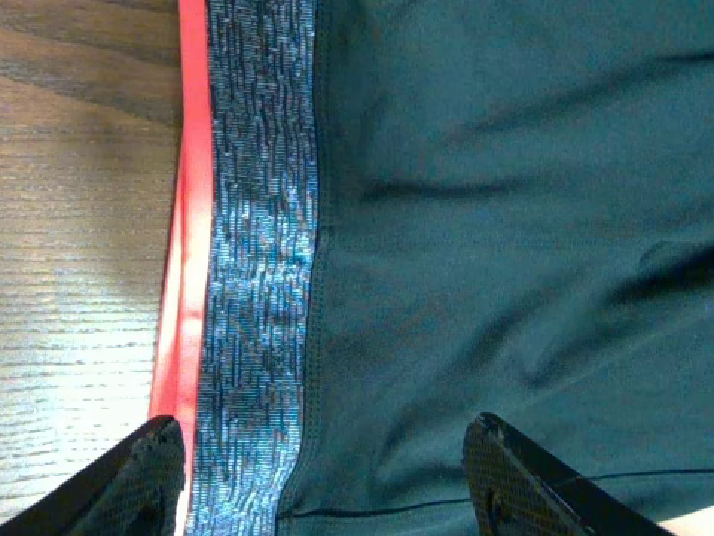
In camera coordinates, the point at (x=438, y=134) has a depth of 19.5 centimetres.
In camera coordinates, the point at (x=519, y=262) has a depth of 21.6 centimetres.
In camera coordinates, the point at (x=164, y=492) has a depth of 8.4 centimetres.
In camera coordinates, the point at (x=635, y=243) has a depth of 23.5 centimetres.
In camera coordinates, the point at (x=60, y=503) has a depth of 5.8 centimetres.
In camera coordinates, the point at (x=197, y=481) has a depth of 17.5 centimetres.
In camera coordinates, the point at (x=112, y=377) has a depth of 16.5 centimetres.
